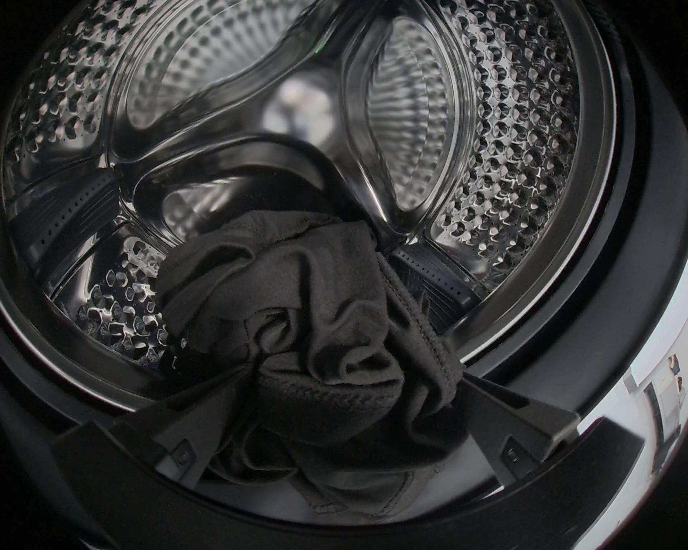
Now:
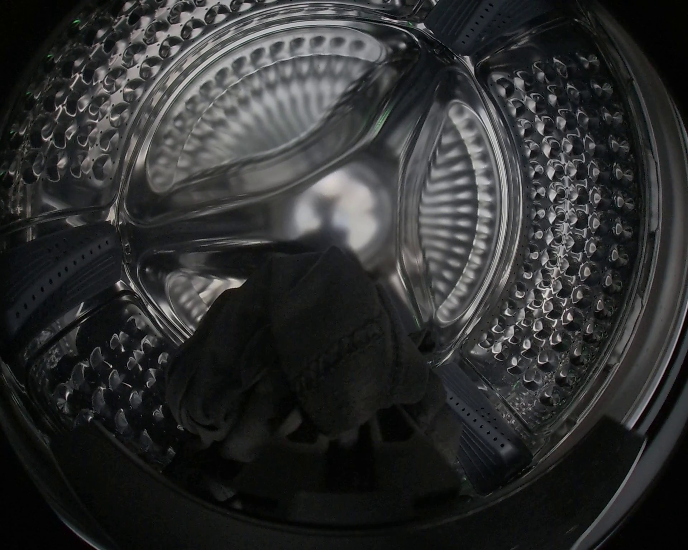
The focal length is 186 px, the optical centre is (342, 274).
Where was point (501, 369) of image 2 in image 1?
[458, 243]
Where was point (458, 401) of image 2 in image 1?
[424, 267]
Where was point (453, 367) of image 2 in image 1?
[417, 246]
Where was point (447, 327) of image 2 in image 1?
[408, 211]
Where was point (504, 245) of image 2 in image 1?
[457, 138]
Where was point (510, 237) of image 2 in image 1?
[461, 130]
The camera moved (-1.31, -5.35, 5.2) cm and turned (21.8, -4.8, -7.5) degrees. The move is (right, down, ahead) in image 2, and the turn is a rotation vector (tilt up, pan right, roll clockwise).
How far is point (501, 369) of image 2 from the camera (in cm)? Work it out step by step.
In image 1: (458, 243)
Lens distortion: too large to triangulate
Estimated depth ~ 18.0 cm
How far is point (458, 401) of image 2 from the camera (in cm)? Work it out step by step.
In image 1: (424, 267)
Lens distortion: too large to triangulate
Estimated depth ~ 16.3 cm
